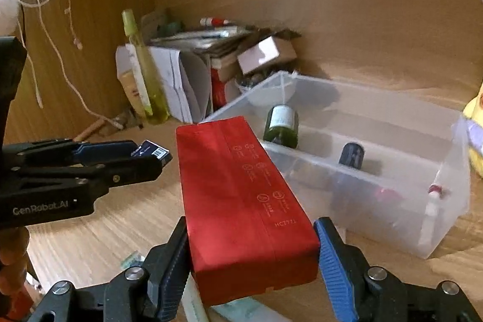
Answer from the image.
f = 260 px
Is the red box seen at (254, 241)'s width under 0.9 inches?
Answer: nope
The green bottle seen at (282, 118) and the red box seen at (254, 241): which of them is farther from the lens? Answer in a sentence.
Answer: Of the two, the green bottle seen at (282, 118) and the red box seen at (254, 241), the farther is the green bottle.
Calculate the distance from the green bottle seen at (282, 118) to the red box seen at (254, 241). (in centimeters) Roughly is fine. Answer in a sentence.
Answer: Taking depth into account, the green bottle seen at (282, 118) and the red box seen at (254, 241) are 22 centimeters apart.
